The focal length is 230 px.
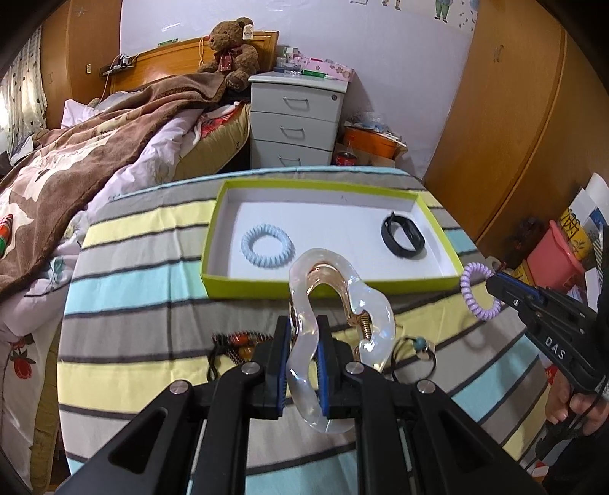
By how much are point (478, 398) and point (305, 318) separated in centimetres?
22.4

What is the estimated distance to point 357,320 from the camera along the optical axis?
0.120 meters

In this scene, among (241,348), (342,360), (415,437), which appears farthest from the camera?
(241,348)

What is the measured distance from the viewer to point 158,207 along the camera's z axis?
0.899ft

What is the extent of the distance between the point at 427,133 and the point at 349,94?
526 mm

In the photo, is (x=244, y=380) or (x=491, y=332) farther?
(x=491, y=332)

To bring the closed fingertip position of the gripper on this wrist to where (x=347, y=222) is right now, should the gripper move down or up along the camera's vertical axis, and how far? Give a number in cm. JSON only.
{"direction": "up", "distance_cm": 8.5}

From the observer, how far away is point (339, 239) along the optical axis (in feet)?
0.884

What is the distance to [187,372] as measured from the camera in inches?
6.23

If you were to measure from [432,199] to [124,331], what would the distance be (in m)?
0.492

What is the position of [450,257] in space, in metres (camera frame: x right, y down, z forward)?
(0.184, -0.005, 0.246)

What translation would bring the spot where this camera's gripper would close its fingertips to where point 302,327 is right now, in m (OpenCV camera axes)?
(0.001, -0.006, -0.030)

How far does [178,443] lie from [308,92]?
3.315ft

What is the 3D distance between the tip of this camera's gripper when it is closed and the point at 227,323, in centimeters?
9.1

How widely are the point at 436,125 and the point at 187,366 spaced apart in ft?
5.164

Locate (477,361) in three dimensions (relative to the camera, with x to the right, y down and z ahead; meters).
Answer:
(0.195, 0.110, 0.187)

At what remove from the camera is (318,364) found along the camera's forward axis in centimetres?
8.7

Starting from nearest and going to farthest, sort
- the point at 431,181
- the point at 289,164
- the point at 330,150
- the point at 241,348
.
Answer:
the point at 241,348 < the point at 330,150 < the point at 289,164 < the point at 431,181

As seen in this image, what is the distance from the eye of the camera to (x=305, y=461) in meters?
0.127

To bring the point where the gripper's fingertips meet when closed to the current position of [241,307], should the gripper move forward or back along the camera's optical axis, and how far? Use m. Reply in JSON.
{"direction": "forward", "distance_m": 0.073}

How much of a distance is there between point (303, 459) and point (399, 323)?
0.153m

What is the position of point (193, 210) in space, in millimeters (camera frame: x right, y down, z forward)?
(-140, -67, 276)

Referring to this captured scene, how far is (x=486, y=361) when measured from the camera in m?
0.187

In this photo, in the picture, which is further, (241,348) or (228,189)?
(228,189)

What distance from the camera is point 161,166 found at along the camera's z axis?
48.9 cm

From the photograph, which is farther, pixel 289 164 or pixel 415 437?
pixel 289 164

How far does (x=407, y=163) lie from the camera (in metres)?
1.309
